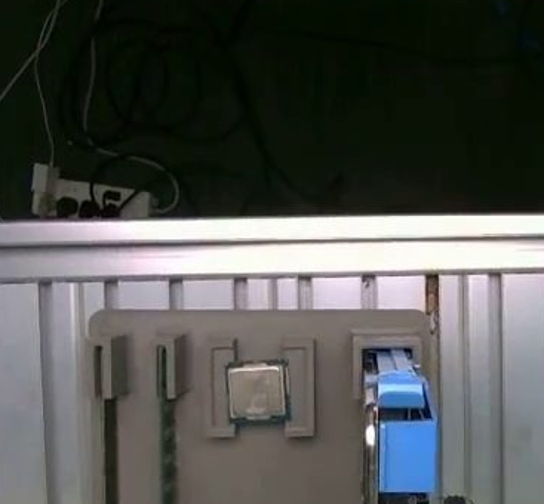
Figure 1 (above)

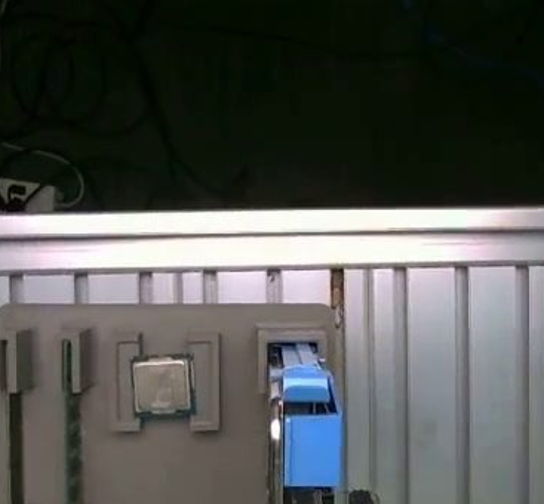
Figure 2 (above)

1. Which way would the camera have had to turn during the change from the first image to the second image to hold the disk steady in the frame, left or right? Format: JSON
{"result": "left"}
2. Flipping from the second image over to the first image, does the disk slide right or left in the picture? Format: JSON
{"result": "right"}
